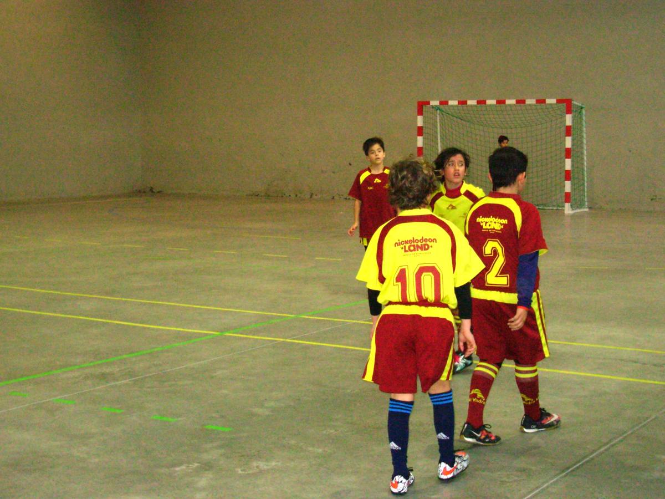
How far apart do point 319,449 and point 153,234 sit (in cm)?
1029

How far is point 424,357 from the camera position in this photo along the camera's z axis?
11.7ft

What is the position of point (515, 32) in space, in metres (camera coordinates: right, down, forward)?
(4.06, -4.81, 18.77)

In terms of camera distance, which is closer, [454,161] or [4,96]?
[454,161]

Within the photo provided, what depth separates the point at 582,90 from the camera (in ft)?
59.9

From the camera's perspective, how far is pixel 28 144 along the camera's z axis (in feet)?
70.3

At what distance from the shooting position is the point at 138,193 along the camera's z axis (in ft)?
80.5

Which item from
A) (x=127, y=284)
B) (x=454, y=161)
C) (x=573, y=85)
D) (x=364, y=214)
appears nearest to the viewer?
(x=454, y=161)

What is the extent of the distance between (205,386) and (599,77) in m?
14.9

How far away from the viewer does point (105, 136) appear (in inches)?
926

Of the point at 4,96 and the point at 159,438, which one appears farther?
the point at 4,96

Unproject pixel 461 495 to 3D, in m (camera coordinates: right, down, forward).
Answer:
(0.55, 1.05, 3.62)

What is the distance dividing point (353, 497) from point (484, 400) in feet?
3.22

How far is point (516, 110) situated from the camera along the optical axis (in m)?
18.9

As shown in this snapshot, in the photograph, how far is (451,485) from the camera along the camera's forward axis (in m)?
3.73

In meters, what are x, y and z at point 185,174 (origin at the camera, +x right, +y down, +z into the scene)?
(-4.16, -2.13, 24.05)

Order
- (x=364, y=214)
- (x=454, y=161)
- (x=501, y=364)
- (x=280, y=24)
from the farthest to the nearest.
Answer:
(x=280, y=24) > (x=364, y=214) > (x=454, y=161) > (x=501, y=364)

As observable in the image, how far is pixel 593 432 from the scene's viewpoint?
440 cm

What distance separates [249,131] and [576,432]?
754 inches

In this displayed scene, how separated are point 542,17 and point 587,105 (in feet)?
7.03

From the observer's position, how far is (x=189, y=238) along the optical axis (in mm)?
13445

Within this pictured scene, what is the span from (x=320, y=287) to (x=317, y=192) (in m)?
13.2

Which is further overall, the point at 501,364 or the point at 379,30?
the point at 379,30
